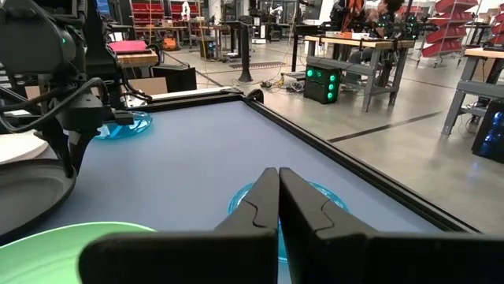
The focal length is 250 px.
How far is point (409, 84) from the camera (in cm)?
457.6
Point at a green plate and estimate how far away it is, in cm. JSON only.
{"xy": [39, 259], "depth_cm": 26.4}
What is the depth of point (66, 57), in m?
0.30
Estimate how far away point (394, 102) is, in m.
3.90
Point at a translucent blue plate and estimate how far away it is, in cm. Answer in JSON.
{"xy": [114, 131], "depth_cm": 58.8}
